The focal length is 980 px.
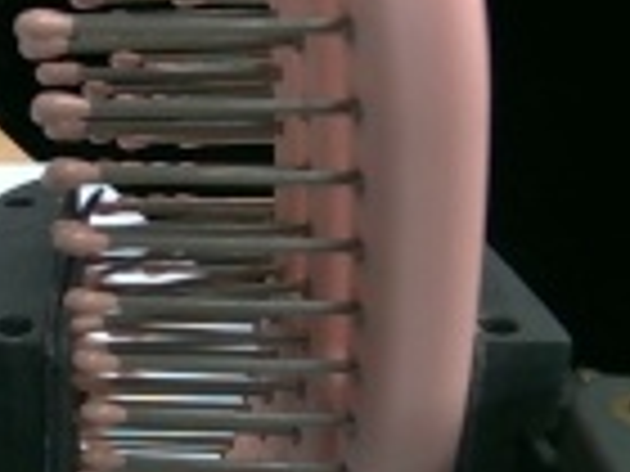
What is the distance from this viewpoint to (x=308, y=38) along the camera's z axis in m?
0.074

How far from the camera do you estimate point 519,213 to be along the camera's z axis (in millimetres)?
1159

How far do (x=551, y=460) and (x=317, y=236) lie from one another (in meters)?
0.026

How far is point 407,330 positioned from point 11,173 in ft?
1.613

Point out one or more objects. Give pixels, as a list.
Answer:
- bristles (168, 69)

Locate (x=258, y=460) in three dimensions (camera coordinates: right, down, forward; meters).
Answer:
(-0.005, 0.019, 0.082)

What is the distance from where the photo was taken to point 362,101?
7.2 cm

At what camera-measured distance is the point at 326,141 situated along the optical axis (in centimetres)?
7.6

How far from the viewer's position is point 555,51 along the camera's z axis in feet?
3.677

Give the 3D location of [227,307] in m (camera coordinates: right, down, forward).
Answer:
(-0.007, 0.006, 0.080)

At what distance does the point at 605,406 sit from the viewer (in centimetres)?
8.3

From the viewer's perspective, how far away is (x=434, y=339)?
0.076 metres

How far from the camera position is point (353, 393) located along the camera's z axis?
78 millimetres
